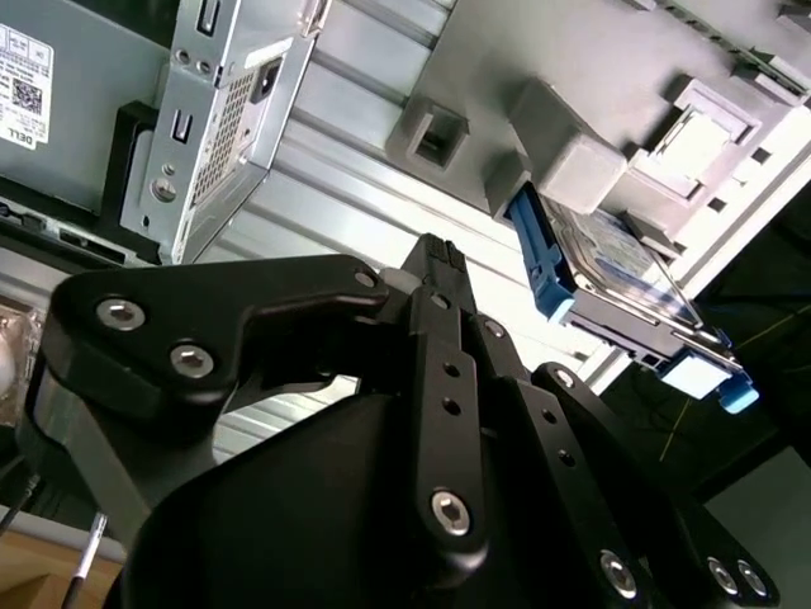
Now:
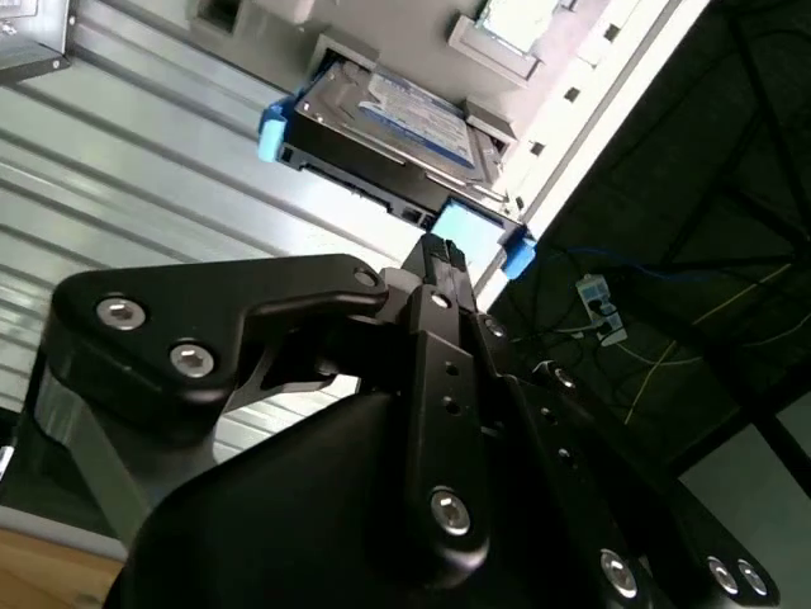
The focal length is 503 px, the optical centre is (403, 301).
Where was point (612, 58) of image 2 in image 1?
[760, 177]
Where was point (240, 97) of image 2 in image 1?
[418, 203]
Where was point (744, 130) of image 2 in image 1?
hidden
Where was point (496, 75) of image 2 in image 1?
[657, 193]
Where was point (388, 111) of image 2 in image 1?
[605, 253]
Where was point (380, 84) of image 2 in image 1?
[579, 217]
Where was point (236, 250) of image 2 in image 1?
hidden
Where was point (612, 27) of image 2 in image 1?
[764, 152]
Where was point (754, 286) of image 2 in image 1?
[796, 314]
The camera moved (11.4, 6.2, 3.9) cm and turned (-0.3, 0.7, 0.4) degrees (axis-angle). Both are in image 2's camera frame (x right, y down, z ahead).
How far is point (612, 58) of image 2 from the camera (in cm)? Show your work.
Same point in image 1: (760, 177)
Lens distortion: small
Corrected for the turn = (760, 177) rotated by (0.3, -0.7, -0.4) degrees = (750, 173)
Parallax in x = 750 - 612 = 138 px
Pixels from centre = 750 - 403 = 347 px
Depth = (focal length × move right - pixels from centre × move ahead) / parallax = (503 × 11.4 - 347 × 3.9) / 138 = (5734.2 - 1353.3) / 138 = 4380.9 / 138 = 31.7 cm
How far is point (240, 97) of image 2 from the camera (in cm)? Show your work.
Same point in image 1: (418, 203)
Lens distortion: small
Corrected for the turn = (418, 203) rotated by (0.3, -0.7, -0.4) degrees = (411, 200)
Parallax in x = 411 - 240 = 171 px
Pixels from centre = 411 - 403 = 8 px
Depth = (focal length × move right - pixels from centre × move ahead) / parallax = (503 × 11.4 - 8 × 3.9) / 171 = (5734.2 - 31.2) / 171 = 5703 / 171 = 33.4 cm
